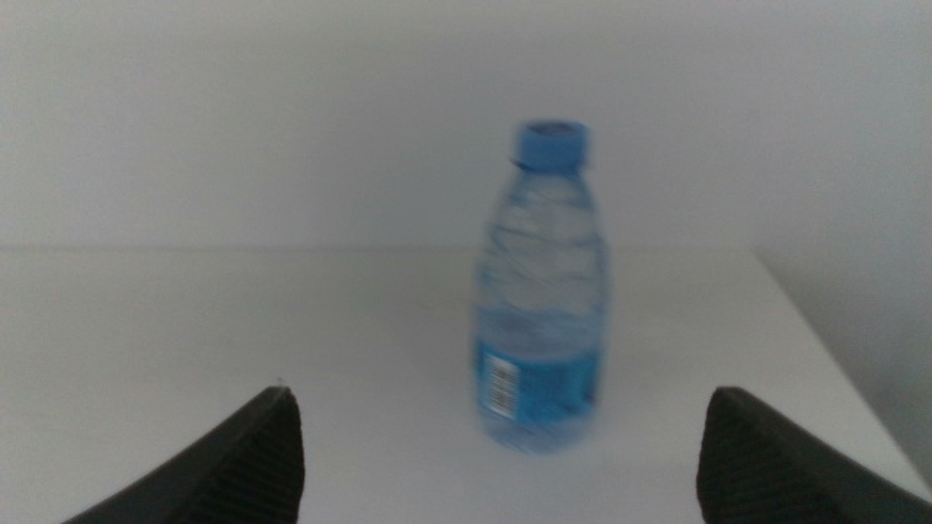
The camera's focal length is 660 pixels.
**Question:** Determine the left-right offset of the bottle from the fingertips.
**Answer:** The left/right displacement of the bottle relative to the tool tip is 2.8 centimetres to the right.

